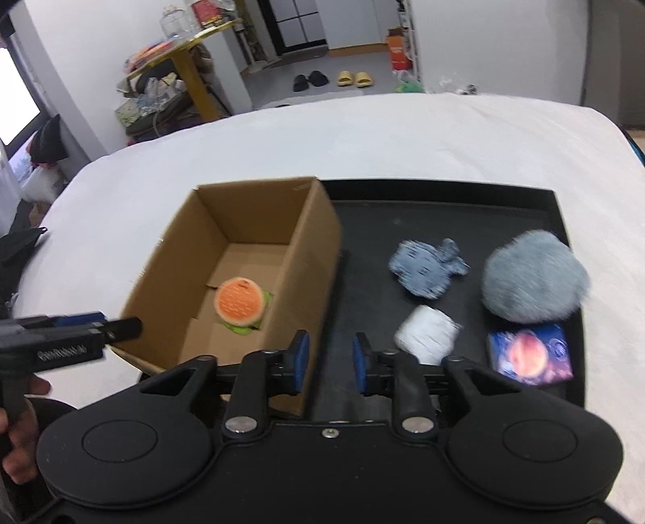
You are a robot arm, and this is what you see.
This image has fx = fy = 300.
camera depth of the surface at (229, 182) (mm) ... 295
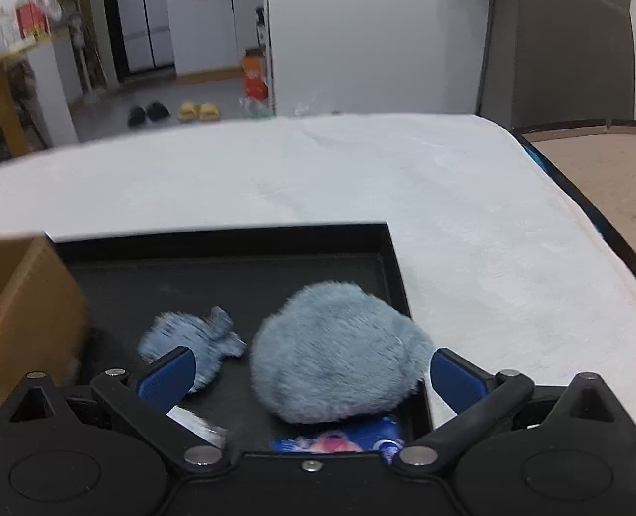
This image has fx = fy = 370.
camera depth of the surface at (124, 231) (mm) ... 373
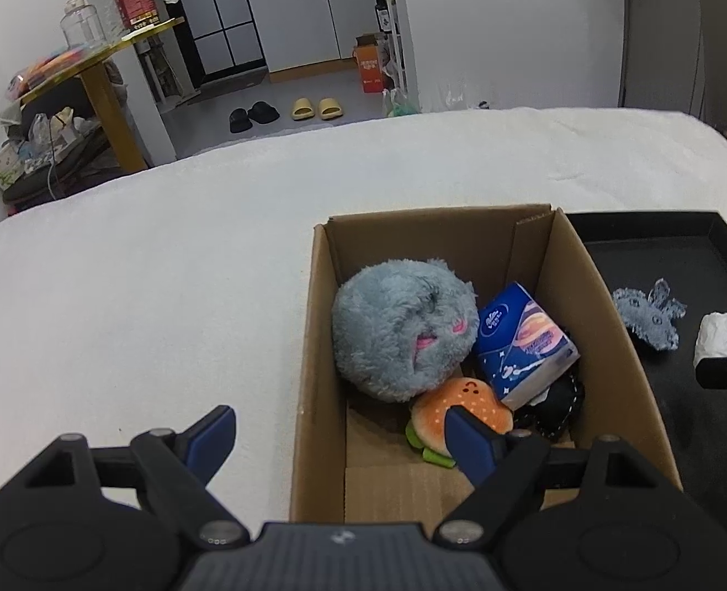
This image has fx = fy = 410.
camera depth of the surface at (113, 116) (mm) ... 909
